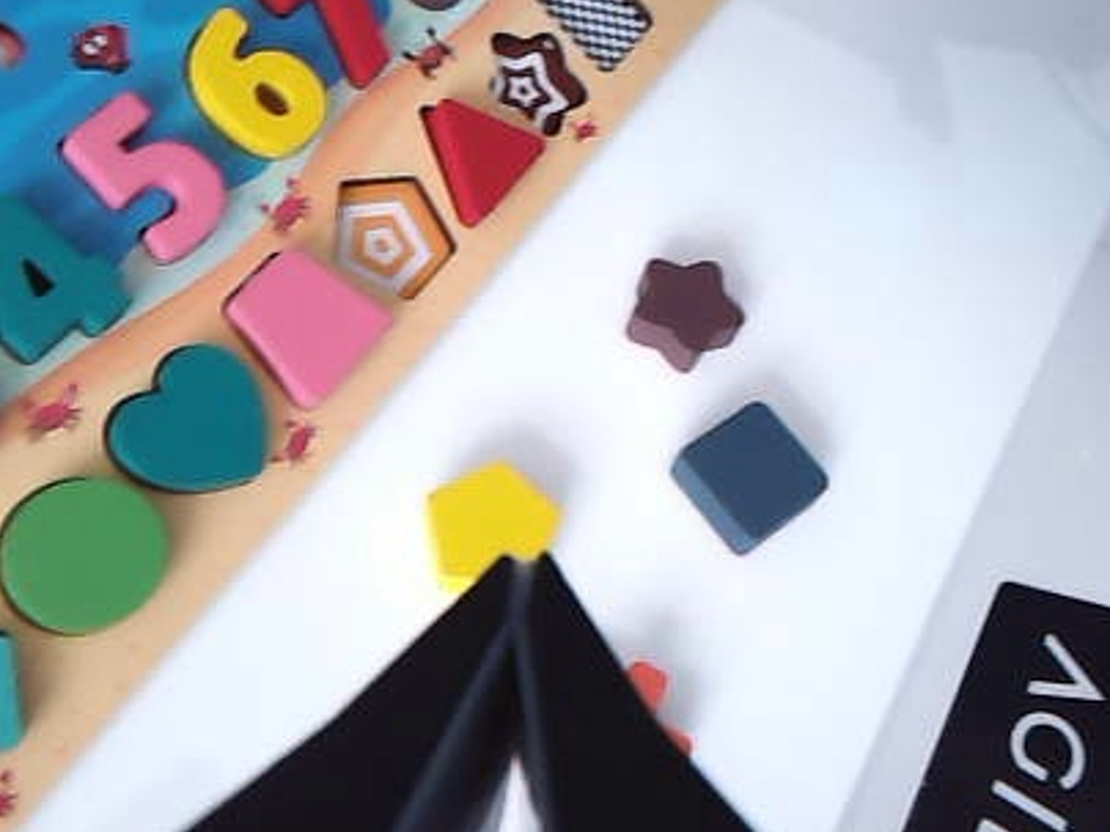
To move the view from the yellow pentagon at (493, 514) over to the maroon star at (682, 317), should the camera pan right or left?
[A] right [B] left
A
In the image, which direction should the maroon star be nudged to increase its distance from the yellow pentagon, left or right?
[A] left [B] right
B
